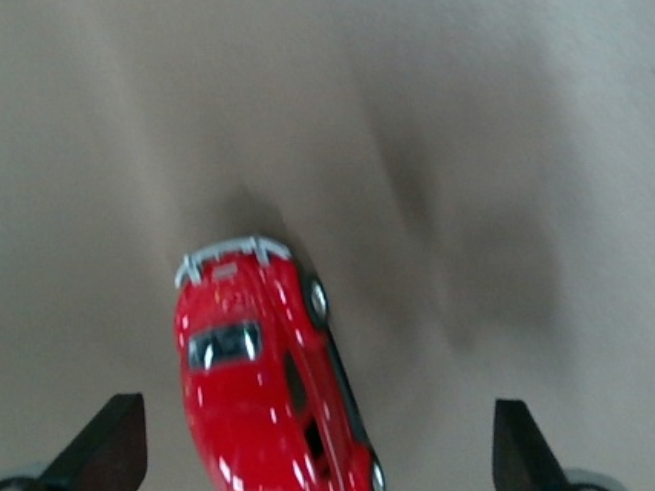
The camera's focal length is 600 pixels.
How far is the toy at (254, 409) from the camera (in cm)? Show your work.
True span ≈ 5.2 cm
Opposite edges: (190, 430), (347, 380)
Span in the image = √((347 - 190)² + (430 - 380)²) = 165 px
Depth = focal length · true span / span in the image = 600 · 5.2 / 165 = 18.9 cm
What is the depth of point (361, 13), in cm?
17.2
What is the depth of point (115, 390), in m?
0.22
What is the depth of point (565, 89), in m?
0.17
